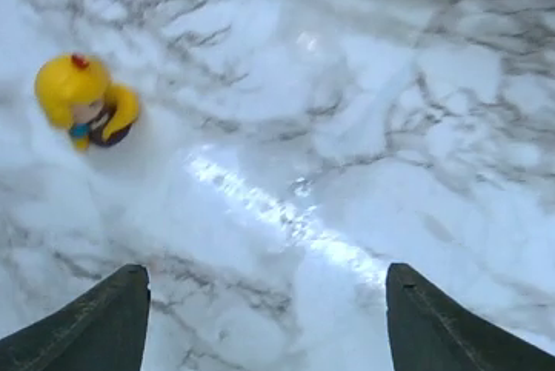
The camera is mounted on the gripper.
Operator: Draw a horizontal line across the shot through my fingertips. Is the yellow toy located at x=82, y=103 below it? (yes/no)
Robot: No.
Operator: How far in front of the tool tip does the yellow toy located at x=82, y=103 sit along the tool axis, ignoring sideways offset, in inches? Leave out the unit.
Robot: 5.2
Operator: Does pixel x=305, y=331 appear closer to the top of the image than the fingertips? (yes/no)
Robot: No.
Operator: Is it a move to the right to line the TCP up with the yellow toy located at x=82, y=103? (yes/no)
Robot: No.
